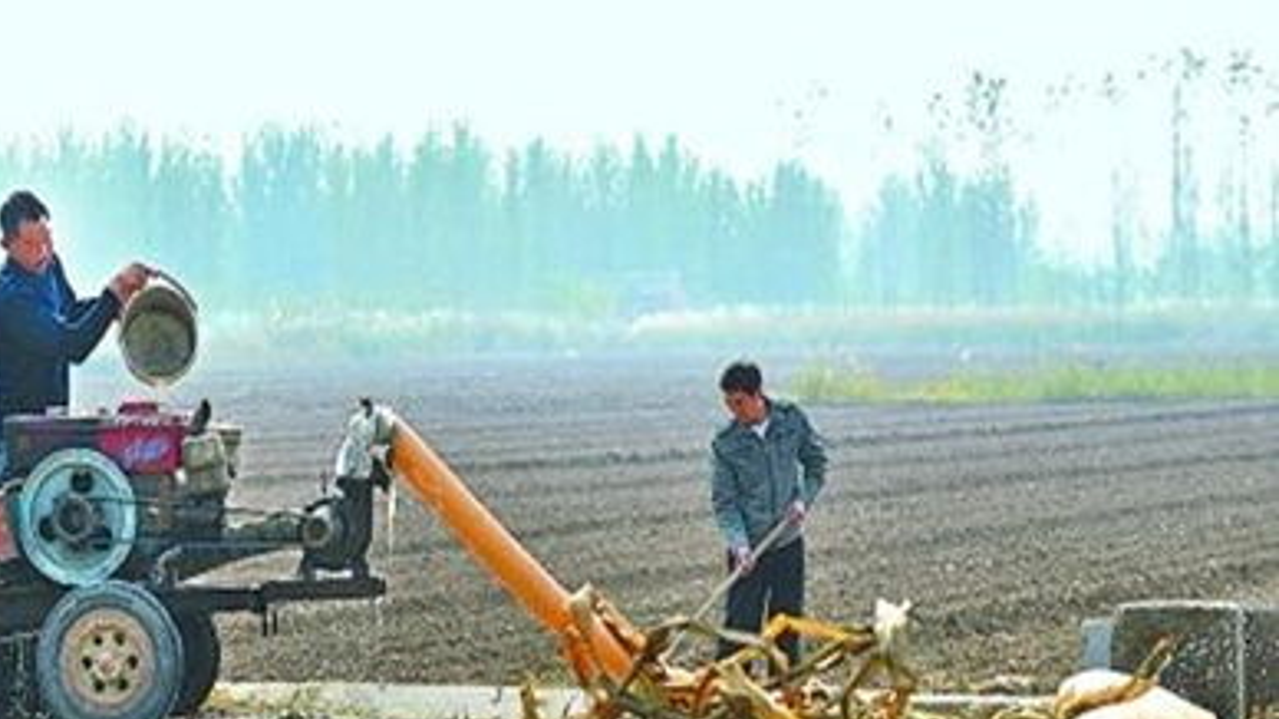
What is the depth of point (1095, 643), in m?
16.31
